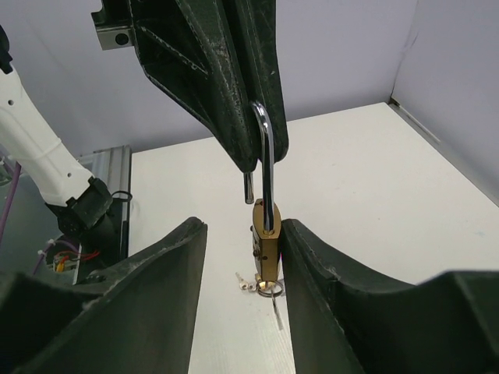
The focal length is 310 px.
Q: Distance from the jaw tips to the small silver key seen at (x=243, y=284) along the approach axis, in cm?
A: Looks like 11.6 cm.
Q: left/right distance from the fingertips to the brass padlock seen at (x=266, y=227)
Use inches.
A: Looks like 0.4 in to the right.
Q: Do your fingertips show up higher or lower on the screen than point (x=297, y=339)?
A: In the image, the fingertips appear higher than point (x=297, y=339).
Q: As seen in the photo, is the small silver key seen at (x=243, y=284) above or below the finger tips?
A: The small silver key seen at (x=243, y=284) appears below the finger tips in the photo.
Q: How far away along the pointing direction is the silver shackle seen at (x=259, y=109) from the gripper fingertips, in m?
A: About 0.010 m.
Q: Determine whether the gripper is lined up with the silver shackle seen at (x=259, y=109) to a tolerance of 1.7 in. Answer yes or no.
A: no
